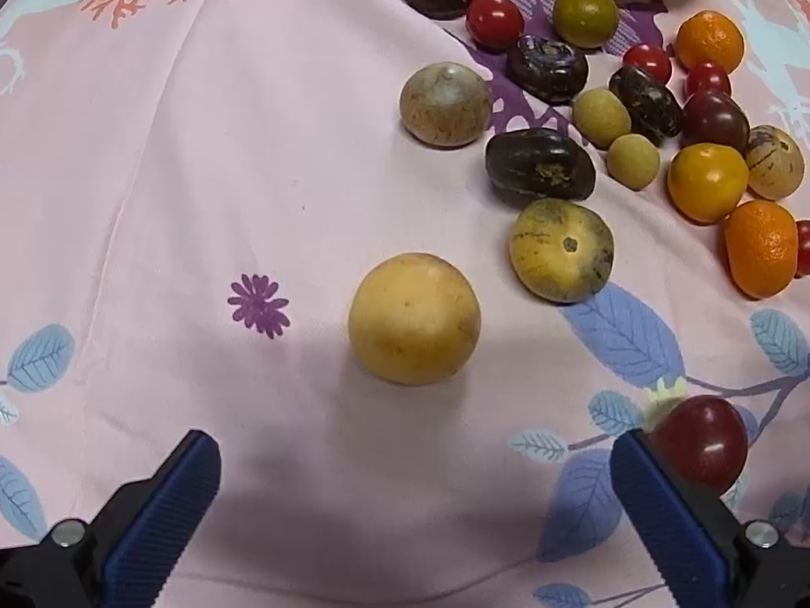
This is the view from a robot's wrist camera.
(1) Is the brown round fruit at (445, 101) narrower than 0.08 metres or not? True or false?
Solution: True.
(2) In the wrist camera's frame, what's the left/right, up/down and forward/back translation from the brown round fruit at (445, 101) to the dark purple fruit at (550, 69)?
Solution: Right by 0.053 metres; up by 0.027 metres; forward by 0.017 metres.
